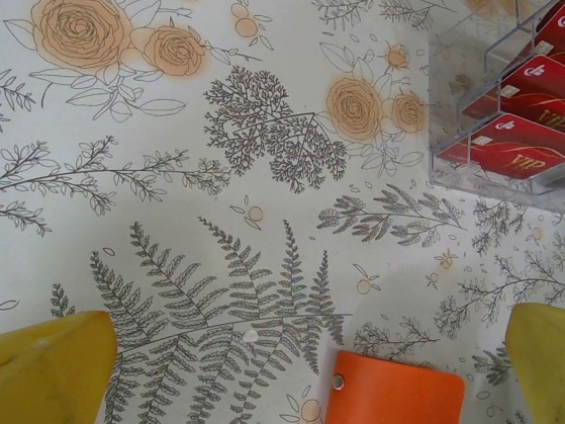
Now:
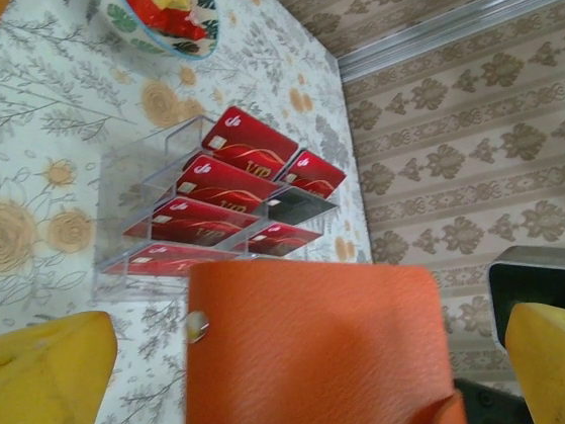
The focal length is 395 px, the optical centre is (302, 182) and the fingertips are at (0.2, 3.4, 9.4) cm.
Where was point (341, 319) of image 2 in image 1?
out of view
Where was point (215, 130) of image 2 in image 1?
out of view
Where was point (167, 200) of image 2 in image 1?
[521, 63]
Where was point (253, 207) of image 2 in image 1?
out of view
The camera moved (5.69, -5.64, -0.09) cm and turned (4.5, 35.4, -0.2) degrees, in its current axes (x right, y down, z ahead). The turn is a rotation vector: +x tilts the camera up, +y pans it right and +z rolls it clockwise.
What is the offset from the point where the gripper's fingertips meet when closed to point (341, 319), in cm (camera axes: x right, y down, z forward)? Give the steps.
Same point in image 1: out of view, so can't triangulate
Depth ~ 9.7 cm
Right of the camera = (x - centre x) * depth / focal length = (341 - 302) * 9.7 / 395 = 1.0 cm
Down from the camera = (y - centre y) * depth / focal length = (319 - 182) * 9.7 / 395 = 3.4 cm
Offset = (right, down, depth) - fingertips = (1.0, 3.4, 9.7) - (0.2, 3.4, 9.4) = (0.8, 0.0, 0.3) cm
Between the fingers? yes
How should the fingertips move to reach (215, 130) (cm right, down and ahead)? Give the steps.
Same point in image 1: out of view, so can't triangulate
Depth ~ 25.2 cm
Right of the camera = (x - centre x) * depth / focal length = (215 - 302) * 25.2 / 395 = -5.6 cm
Down from the camera = (y - centre y) * depth / focal length = (130 - 182) * 25.2 / 395 = -3.3 cm
Offset = (right, down, depth) - fingertips = (-5.6, -3.3, 25.2) - (0.2, 3.4, 9.4) = (-5.8, -6.7, 15.8) cm
Between the fingers? no
